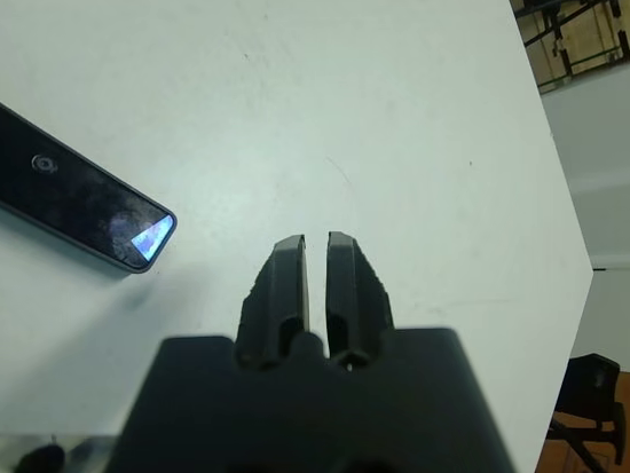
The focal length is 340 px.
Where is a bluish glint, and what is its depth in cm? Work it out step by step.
Location: (148, 242)
Endpoints: (138, 251), (172, 221)
Apparent span = sqrt((172 - 138)^2 + (251 - 221)^2) = 45 px
Real span ≈ 1.7 cm
Distance = focal length * real span / apparent span = 340 * 1.7 / 45 = 12.8 cm
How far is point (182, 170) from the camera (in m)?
0.15
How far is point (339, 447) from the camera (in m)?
0.05
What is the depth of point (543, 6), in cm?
153.0
